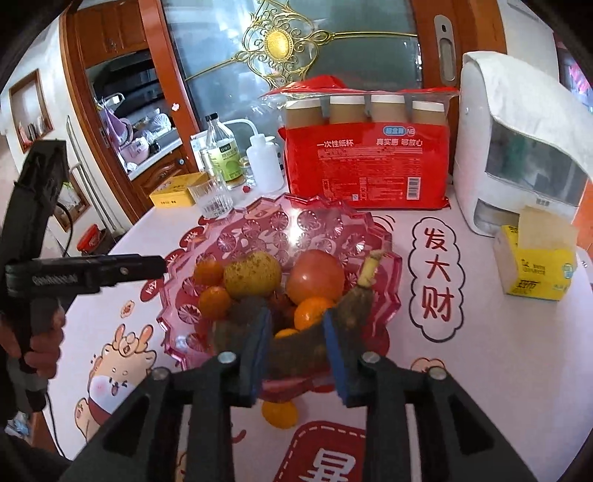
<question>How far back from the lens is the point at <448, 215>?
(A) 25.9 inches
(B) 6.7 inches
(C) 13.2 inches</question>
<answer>C</answer>
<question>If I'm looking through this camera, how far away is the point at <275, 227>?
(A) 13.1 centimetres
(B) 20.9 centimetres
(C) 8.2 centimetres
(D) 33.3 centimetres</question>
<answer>D</answer>
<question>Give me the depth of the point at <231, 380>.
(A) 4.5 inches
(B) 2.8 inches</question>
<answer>B</answer>
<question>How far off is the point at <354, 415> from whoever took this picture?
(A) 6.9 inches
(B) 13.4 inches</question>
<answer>A</answer>
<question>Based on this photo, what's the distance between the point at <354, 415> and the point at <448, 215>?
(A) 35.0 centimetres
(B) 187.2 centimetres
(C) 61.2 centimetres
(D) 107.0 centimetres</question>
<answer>A</answer>
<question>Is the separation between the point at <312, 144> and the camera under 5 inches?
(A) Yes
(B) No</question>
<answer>B</answer>
